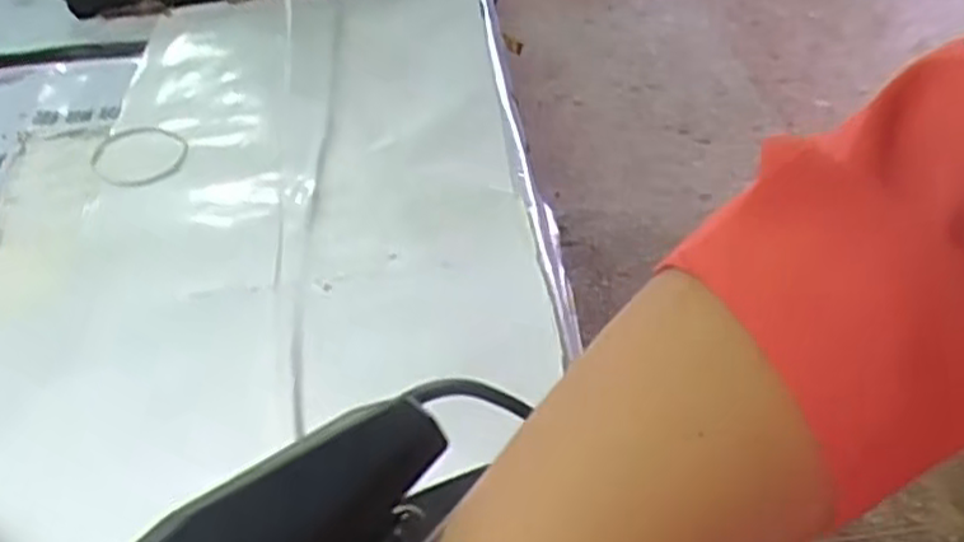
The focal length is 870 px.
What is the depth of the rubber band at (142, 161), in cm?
48.8
